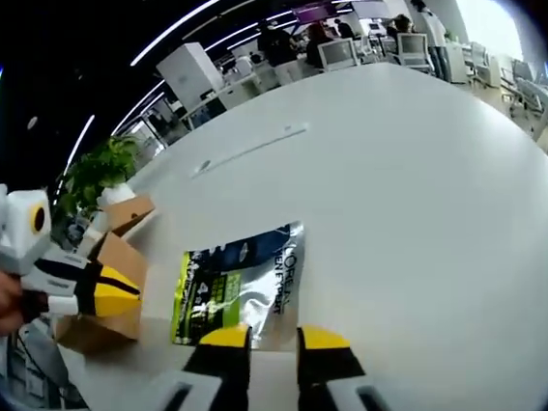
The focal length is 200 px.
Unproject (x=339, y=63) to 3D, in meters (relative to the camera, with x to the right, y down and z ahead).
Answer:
(0.776, -1.763, 1.938)

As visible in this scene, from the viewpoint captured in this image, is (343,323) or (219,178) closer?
(343,323)

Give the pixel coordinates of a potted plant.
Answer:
(100,172)

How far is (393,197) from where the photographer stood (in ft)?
0.570

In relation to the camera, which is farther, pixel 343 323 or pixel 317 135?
pixel 317 135

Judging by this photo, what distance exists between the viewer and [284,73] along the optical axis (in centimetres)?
223.9

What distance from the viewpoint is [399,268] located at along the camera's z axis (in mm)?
127

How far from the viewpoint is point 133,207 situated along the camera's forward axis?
12.75 inches

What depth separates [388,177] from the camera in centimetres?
19.4

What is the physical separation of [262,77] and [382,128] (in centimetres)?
287.8

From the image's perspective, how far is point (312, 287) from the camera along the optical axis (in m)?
0.149

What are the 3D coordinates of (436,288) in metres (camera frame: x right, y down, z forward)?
(0.116, 0.054, 0.101)

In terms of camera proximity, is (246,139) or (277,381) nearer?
(277,381)

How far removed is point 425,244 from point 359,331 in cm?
8.6

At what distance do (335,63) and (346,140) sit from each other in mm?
2426

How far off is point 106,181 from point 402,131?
769mm

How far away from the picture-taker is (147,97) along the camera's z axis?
4485 millimetres

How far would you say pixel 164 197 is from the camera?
462 mm
